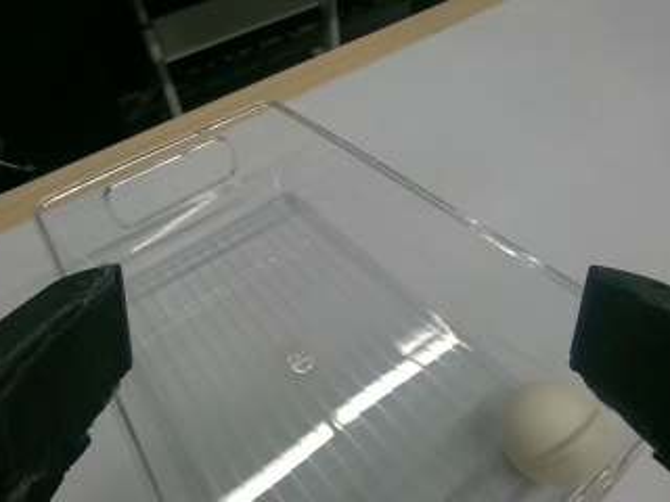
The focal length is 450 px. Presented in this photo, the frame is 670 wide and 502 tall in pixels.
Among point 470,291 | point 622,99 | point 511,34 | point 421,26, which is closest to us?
point 470,291

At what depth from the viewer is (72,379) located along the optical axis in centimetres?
6.5

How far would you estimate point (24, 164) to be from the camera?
137.0cm

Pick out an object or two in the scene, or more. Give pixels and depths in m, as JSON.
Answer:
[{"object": "small cream-white ball", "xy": [553, 431], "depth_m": 0.172}]

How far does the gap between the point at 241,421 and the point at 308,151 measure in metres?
0.23

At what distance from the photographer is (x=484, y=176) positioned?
34.0 cm

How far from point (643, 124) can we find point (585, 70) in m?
0.10

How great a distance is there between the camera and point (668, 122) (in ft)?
1.21

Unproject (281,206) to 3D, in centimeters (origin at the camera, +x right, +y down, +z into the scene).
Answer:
(-4.0, -3.3, 33.4)

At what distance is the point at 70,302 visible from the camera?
68 mm

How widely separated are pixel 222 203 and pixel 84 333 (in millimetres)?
279

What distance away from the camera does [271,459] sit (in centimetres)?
21.1

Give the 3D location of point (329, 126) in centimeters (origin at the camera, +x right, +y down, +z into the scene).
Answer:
(-0.5, -11.1, 40.2)

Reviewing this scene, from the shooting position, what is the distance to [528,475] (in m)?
0.18

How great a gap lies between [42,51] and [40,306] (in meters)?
1.48

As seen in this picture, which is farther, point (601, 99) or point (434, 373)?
point (601, 99)

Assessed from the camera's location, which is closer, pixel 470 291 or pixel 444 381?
pixel 444 381

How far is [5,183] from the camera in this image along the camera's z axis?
4.227 ft
